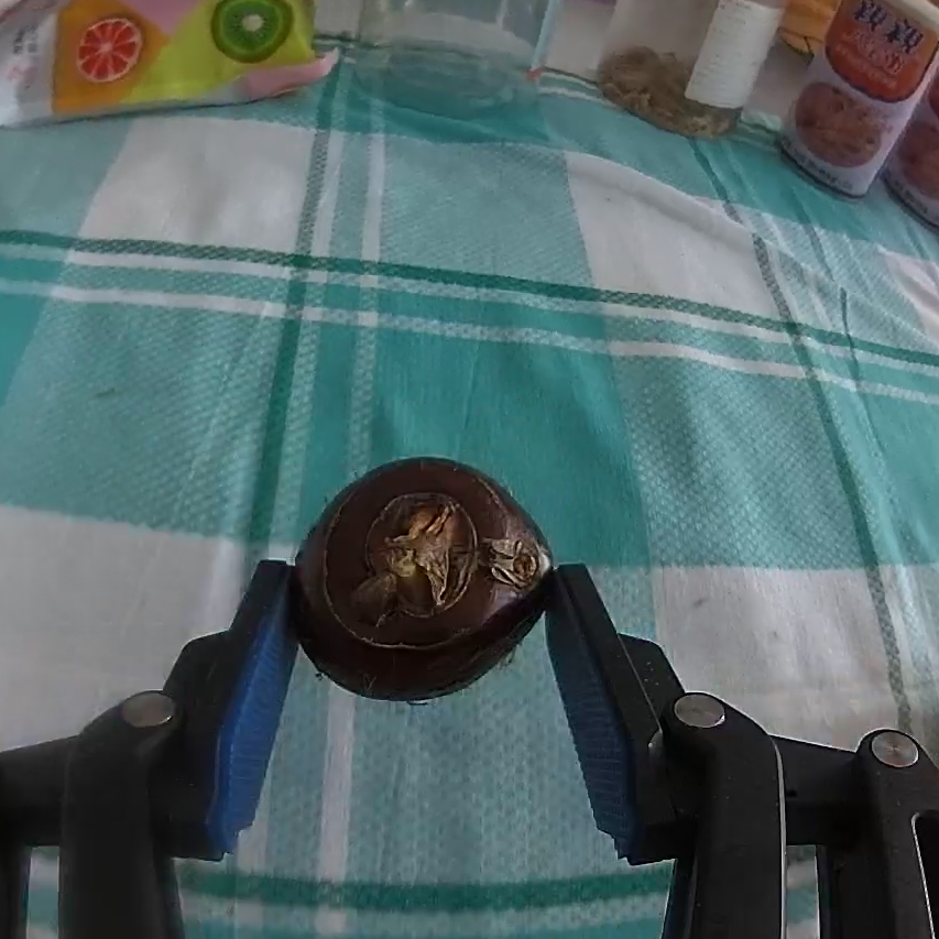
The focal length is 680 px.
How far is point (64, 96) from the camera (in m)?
0.232
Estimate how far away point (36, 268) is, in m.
0.193
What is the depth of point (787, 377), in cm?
21.2
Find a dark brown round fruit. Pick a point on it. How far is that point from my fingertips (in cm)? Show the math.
Where the fingertips would meet: pixel (417, 583), depth ≈ 13.1 cm
Dark brown round fruit: pixel (424, 568), depth ≈ 10.5 cm
Forward = object depth − fingertip depth = 10.5 − 13.1 = -2.6 cm
Right of the fingertips ≈ 0.1 cm
Down from the fingertips ≈ -0.9 cm
Straight-line distance = √(forward² + right² + down²) = √((-2.6)² + 0.1² + (-0.9)²) = 2.8 cm
